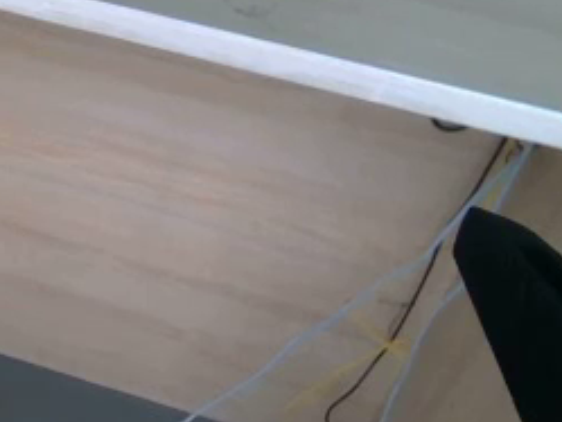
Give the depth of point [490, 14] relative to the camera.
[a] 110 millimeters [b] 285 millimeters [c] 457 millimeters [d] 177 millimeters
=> [c] 457 millimeters
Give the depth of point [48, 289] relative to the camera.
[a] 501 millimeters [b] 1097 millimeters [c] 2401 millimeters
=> [b] 1097 millimeters
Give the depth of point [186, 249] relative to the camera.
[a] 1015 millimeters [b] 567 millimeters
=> [a] 1015 millimeters
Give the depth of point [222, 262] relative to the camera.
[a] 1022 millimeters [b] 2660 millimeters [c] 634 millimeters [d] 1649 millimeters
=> [a] 1022 millimeters
